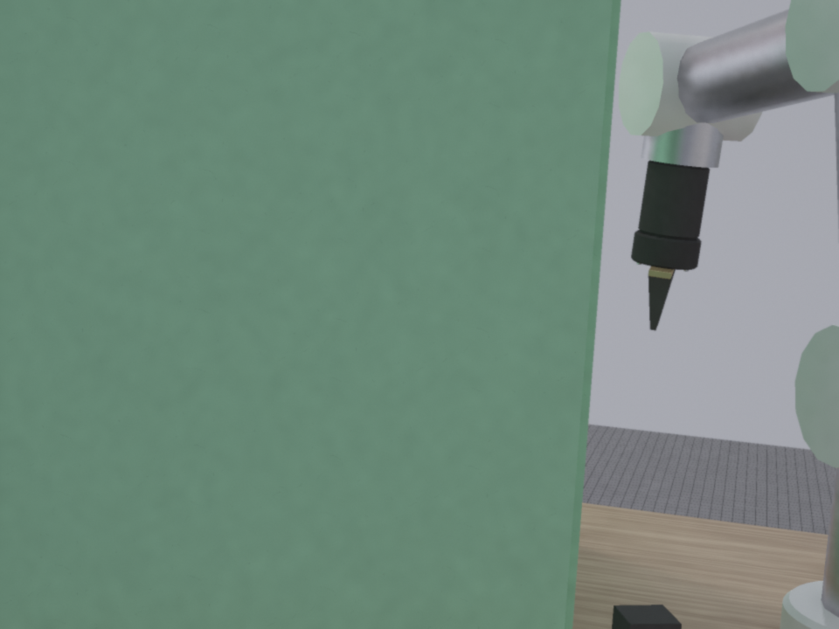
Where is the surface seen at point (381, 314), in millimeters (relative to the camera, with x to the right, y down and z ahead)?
(-23, 0, 767)

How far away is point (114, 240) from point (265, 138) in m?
0.114

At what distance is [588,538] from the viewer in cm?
111.2

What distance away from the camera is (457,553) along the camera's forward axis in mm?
784

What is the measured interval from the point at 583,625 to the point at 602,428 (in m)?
4.692

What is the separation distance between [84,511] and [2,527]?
56 mm

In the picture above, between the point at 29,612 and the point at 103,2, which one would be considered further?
the point at 29,612

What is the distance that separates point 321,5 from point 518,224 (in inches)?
6.92

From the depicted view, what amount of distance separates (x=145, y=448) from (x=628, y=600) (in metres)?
0.402

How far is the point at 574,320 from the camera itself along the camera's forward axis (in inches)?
29.82

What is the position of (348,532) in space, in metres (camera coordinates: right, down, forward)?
(-0.045, 0.137, 0.788)

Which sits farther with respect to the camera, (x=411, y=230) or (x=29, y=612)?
(x=29, y=612)

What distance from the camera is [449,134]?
74.8cm

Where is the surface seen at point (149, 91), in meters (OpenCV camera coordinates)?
(-0.164, -0.135, 0.759)

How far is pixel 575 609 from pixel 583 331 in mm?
281

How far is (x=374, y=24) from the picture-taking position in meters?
0.743

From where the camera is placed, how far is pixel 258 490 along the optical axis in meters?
0.789

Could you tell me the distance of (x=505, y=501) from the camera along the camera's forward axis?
77.7 cm

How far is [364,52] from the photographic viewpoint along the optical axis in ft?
2.446

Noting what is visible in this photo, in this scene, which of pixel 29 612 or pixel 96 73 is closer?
pixel 96 73

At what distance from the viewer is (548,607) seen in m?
0.784
